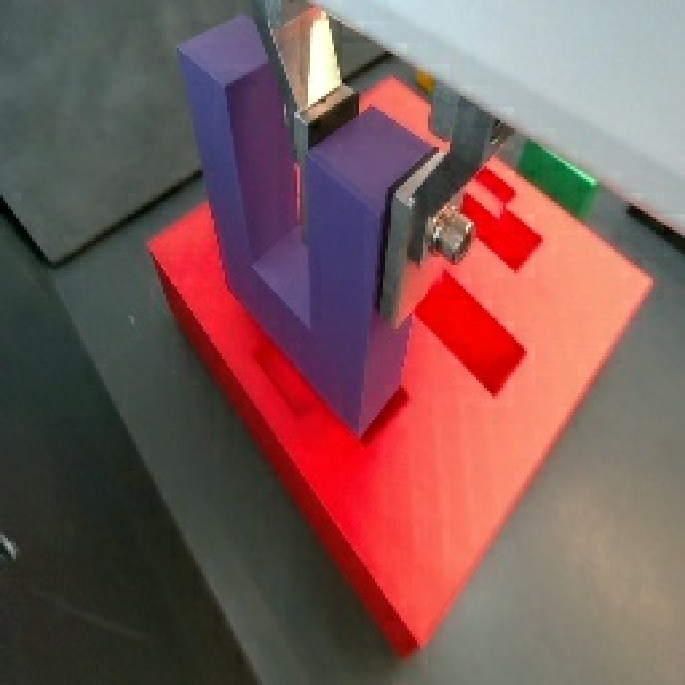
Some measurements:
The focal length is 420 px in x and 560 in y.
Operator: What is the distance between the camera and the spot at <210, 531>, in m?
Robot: 0.24
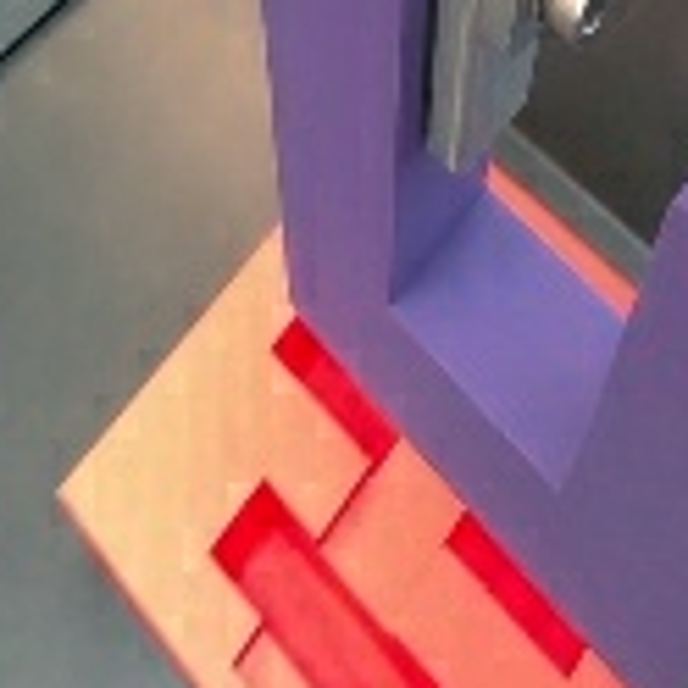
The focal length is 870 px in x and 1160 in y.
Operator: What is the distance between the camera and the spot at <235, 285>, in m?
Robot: 0.41
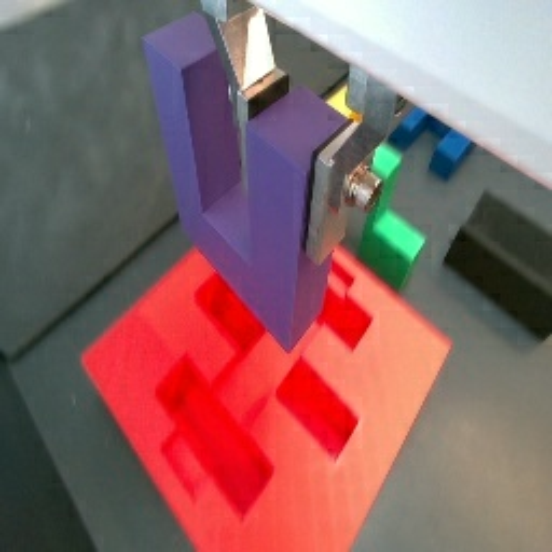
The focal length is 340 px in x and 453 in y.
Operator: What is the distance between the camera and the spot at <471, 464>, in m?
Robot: 0.30
